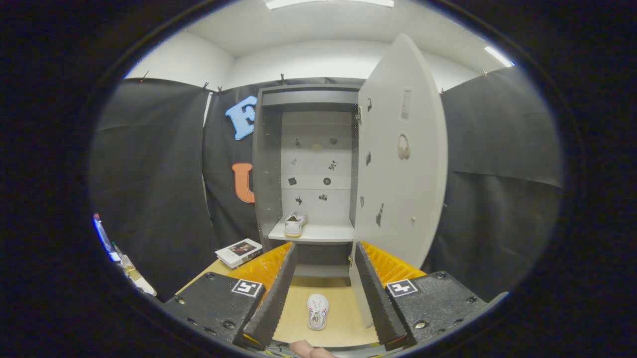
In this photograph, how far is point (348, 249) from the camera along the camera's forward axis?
0.79 metres

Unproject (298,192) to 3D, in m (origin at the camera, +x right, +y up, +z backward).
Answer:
(-0.124, -0.068, -0.815)

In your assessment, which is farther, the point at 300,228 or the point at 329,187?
the point at 329,187

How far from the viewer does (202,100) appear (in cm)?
80.3

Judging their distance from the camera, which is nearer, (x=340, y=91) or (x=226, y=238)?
(x=340, y=91)

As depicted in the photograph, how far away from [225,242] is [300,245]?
2.250 feet

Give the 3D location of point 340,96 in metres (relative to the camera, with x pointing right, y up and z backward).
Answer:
(0.062, 0.356, -0.507)

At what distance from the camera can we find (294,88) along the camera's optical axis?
0.48 meters

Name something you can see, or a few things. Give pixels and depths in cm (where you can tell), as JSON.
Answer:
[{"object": "shelf", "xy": [323, 232], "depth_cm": 63.3}, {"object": "shoe cabinet", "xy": [308, 164], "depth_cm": 80.4}, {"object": "wooden floor", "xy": [343, 318]}]

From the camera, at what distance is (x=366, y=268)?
0.341 feet

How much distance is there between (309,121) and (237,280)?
2.735 ft

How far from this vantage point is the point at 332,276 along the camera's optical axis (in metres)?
0.58

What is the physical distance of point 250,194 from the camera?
3.199 feet

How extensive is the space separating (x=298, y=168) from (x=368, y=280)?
2.451 ft

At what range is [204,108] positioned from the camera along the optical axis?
853 mm

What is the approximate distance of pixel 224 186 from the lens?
38.08 inches

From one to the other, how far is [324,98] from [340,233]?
2.002 feet

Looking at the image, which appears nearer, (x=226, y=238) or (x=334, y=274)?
(x=334, y=274)
